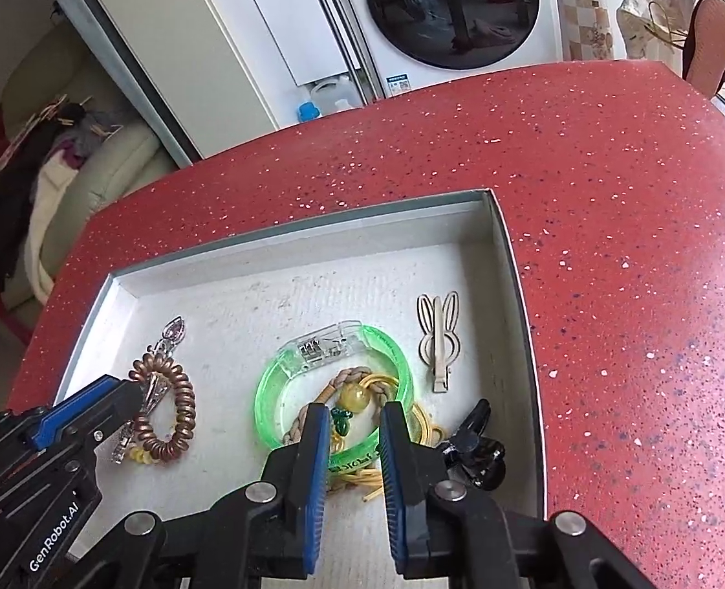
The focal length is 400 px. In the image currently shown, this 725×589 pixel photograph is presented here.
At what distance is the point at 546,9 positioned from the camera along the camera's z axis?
84.5cm

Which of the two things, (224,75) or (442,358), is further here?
(224,75)

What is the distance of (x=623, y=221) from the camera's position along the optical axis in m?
0.198

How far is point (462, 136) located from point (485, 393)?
209 millimetres

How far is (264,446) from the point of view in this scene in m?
0.182

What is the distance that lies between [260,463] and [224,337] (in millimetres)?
88

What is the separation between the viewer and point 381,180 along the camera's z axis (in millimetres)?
284

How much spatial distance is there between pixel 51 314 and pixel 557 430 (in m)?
0.497

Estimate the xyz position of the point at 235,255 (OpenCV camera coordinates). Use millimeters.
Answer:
(-82, -26, 249)

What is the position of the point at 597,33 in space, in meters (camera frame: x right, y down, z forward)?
(0.734, -0.822, 0.881)

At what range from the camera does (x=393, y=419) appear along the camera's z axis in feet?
0.354

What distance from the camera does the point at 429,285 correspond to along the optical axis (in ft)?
0.694

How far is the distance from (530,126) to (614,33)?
1.133m

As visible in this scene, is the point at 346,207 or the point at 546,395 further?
the point at 346,207

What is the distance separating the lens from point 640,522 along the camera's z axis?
11.1cm

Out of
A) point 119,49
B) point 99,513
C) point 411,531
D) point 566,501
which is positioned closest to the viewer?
point 411,531

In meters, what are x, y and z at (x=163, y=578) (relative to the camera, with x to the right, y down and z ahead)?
(-0.039, 0.056, 0.057)

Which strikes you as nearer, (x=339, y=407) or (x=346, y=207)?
(x=339, y=407)

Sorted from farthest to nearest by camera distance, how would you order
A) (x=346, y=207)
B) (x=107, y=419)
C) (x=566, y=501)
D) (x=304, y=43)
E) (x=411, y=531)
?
1. (x=304, y=43)
2. (x=346, y=207)
3. (x=107, y=419)
4. (x=566, y=501)
5. (x=411, y=531)

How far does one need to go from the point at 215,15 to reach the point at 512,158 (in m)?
0.842

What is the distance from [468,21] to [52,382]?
122.0 centimetres

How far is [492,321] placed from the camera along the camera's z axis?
187mm

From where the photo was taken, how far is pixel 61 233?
0.797 meters
